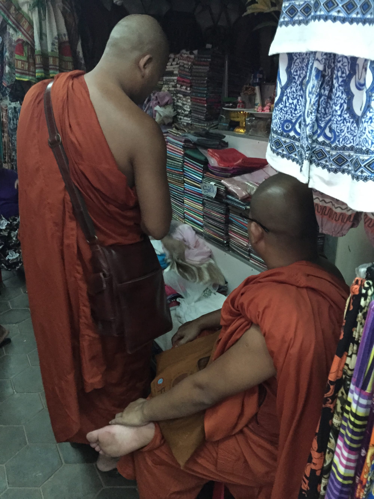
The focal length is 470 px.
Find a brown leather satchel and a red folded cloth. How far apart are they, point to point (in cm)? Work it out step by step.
Brown leather satchel: pixel (116, 269), depth ≈ 160.2 cm
Red folded cloth: pixel (235, 158), depth ≈ 219.7 cm
Difference across the image ≈ 67.3 cm
Depth difference = 219.7 − 160.2 = 59.5 cm
Distance = √(difference across the image² + depth difference²) = √(67.3² + 59.5²) = 89.8 cm
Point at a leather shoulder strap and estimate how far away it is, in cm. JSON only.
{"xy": [65, 171], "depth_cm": 150.8}
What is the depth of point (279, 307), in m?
1.215
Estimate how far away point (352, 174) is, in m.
0.951
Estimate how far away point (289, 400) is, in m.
1.195
